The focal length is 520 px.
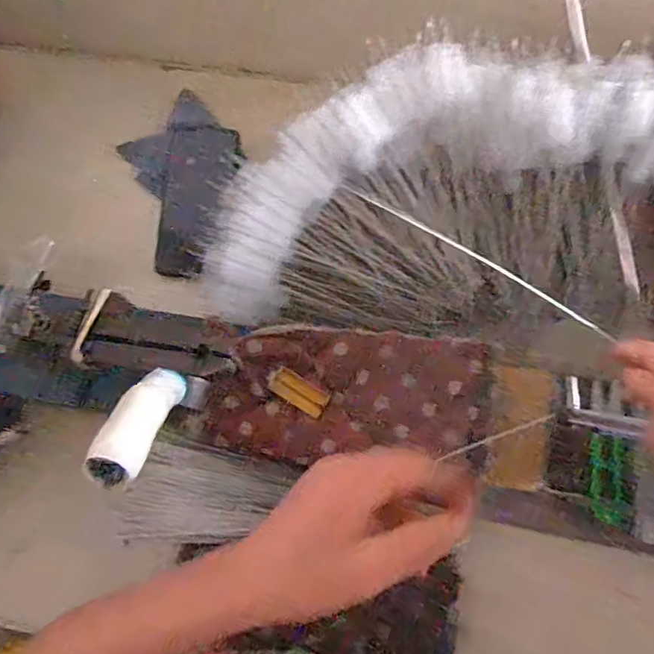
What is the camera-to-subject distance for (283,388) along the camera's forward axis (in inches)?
17.46

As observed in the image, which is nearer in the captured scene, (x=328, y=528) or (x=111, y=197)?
(x=328, y=528)

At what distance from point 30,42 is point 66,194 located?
0.180 metres

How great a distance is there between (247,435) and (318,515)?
188 millimetres

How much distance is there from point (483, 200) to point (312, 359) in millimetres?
203

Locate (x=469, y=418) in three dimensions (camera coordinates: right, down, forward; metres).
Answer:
(0.118, 0.076, 0.432)

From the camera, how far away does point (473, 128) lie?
426 millimetres

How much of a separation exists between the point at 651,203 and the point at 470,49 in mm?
231

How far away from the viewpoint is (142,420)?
0.273m

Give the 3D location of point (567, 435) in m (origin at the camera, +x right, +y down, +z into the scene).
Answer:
(0.203, 0.092, 0.439)

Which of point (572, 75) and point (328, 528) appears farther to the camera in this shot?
point (572, 75)

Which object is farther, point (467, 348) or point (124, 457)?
point (467, 348)

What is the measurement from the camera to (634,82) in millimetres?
427

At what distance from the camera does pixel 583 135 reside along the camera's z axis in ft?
1.425

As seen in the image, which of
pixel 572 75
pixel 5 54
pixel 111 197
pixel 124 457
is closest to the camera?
pixel 124 457

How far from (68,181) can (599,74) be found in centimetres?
62.9

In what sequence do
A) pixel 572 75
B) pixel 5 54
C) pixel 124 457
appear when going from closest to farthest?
pixel 124 457
pixel 572 75
pixel 5 54

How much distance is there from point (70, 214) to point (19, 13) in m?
0.234

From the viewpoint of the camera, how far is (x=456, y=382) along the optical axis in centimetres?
44.1

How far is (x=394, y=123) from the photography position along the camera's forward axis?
15.94 inches

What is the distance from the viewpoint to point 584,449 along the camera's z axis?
43.1cm

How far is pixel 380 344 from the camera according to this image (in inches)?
17.69

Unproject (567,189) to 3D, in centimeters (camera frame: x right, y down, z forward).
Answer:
(20.9, -11.9, 45.5)
